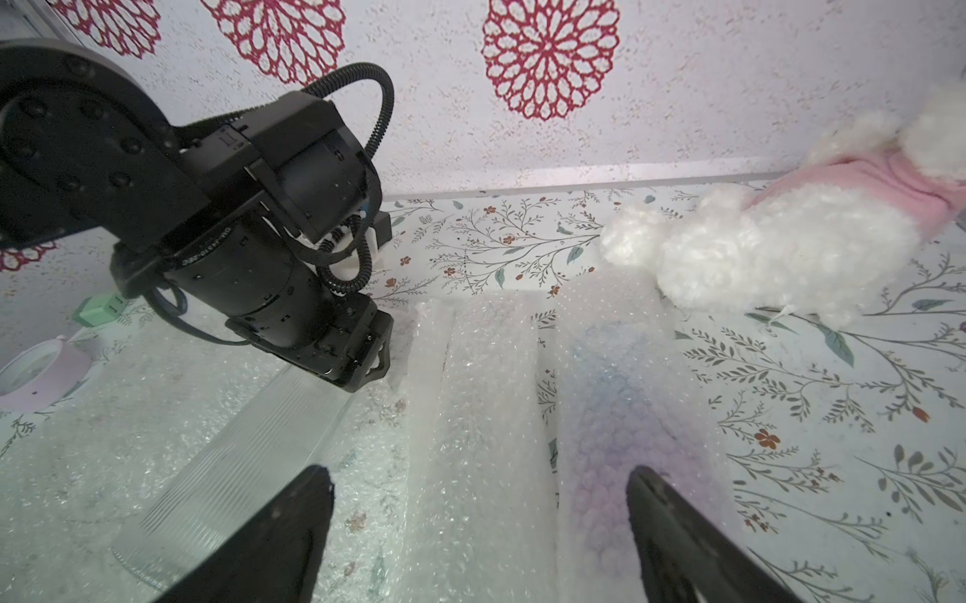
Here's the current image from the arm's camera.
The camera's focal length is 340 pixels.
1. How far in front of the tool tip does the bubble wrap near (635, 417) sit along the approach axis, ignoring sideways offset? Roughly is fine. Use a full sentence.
The bubble wrap near (635, 417) lies ahead of the gripper tips, along the gripper axis, by 3 in.
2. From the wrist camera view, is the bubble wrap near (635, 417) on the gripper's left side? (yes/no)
No.
